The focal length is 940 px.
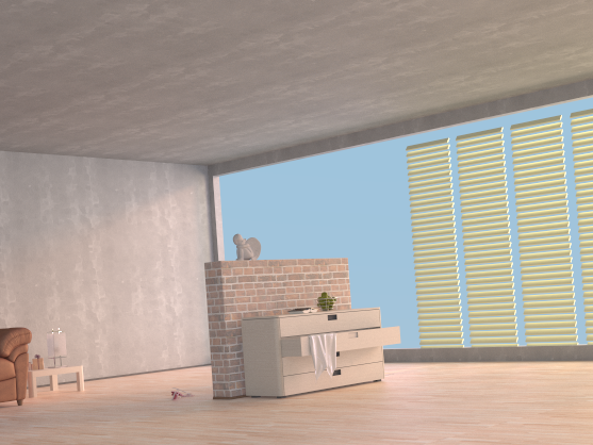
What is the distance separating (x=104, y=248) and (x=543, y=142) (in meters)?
5.07

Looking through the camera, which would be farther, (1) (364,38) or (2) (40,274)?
(2) (40,274)

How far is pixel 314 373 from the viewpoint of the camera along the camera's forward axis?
23.5 feet

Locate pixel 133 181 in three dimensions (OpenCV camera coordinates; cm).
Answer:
(-187, -46, 1122)

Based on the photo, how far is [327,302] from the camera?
299 inches

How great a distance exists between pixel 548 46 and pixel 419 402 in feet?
9.45

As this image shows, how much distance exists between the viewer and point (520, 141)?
28.6ft

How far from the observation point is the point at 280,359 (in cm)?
696

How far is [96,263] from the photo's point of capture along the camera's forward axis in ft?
35.3

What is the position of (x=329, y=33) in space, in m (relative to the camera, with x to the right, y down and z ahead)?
(0.23, -1.25, 6.38)

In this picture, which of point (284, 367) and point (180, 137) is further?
point (180, 137)

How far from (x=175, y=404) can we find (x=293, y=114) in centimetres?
315

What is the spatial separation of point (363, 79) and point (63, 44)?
2.47 m

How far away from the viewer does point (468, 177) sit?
913 centimetres

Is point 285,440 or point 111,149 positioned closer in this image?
point 285,440

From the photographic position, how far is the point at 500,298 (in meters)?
8.85

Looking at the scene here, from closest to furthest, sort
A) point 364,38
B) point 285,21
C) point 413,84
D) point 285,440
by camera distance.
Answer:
point 285,440, point 285,21, point 364,38, point 413,84

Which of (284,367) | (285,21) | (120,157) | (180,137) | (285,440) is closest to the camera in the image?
(285,440)

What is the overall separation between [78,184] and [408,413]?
20.5 ft

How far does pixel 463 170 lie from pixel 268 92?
2.25 metres

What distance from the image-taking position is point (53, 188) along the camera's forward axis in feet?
34.5

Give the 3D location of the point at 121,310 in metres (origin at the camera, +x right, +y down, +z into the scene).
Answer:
(-1.97, 1.00, 10.90)

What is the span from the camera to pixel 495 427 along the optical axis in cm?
465
